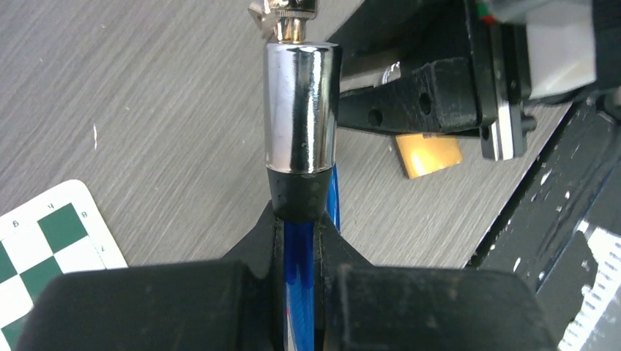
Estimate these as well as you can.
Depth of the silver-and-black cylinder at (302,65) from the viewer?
8.7 centimeters
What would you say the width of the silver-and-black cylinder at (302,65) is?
2.2 centimeters
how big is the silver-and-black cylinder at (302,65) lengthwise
5.8 centimeters
